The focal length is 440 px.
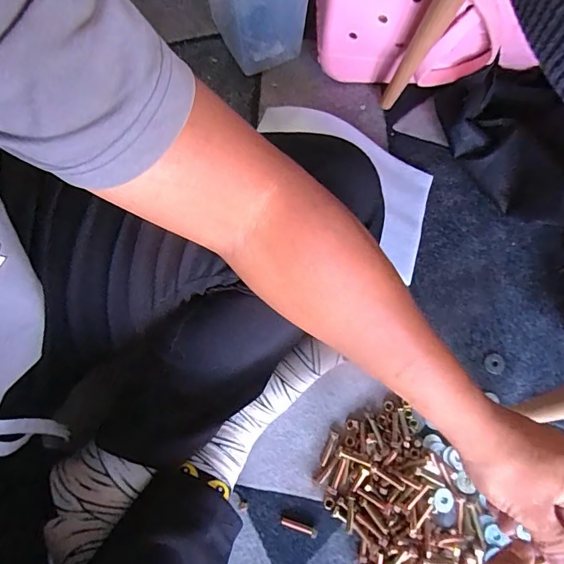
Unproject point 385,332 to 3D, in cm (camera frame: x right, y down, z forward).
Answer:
(7.4, 3.6, 31.1)

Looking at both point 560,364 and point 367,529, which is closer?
point 367,529

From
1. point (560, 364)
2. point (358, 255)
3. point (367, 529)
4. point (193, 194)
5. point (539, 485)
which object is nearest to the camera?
point (193, 194)

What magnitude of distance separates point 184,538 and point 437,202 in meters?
0.514

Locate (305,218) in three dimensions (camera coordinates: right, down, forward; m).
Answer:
(0.015, -0.040, 0.275)

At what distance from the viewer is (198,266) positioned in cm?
36.9

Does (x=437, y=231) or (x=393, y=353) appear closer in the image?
(x=393, y=353)

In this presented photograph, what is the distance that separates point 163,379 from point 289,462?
0.648ft

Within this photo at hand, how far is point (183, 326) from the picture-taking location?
39.7 cm

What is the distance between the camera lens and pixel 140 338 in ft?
1.367

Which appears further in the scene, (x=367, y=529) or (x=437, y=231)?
(x=437, y=231)

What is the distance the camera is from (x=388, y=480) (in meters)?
0.494

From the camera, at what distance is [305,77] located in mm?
666

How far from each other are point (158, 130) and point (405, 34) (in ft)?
1.606

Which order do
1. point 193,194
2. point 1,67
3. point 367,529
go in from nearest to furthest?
point 1,67 → point 193,194 → point 367,529

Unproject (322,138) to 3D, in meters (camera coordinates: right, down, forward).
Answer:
(0.035, -0.126, 0.383)

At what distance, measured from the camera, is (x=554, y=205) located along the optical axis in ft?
1.750

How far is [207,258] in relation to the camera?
14.31 inches

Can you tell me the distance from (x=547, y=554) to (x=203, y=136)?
399 millimetres

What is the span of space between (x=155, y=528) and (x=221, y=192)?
319 millimetres

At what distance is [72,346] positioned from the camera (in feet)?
1.418

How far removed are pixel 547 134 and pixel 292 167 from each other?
0.441 m

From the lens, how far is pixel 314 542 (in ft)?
1.614
